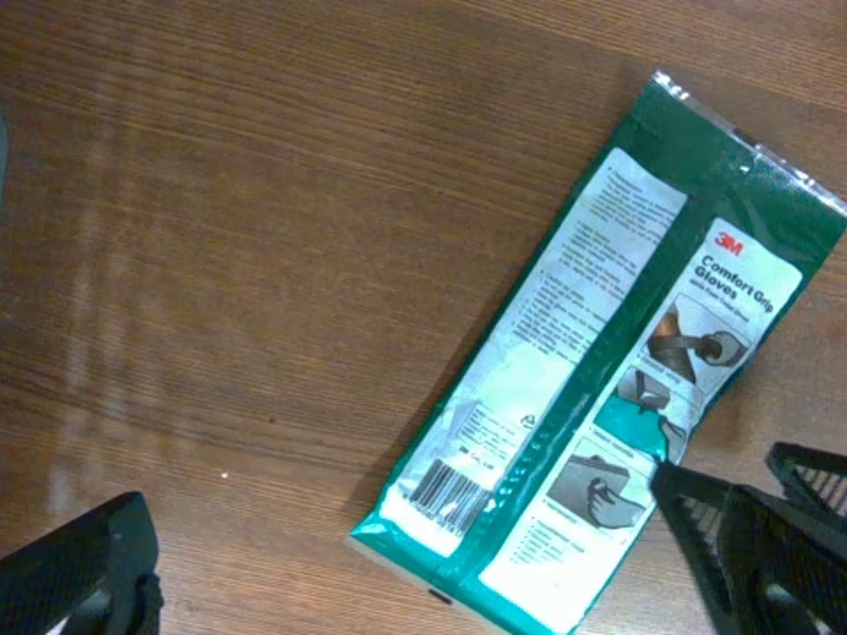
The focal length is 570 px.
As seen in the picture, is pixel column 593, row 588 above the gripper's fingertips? No.
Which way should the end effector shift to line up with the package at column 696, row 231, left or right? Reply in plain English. My answer: right.
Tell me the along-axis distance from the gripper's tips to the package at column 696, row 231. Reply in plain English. 23.9 centimetres.
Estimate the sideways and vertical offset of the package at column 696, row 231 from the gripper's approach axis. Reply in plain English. Shift 14.3 centimetres to the right and 2.5 centimetres down.
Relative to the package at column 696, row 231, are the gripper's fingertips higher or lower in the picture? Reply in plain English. The gripper's fingertips are lower in the picture.
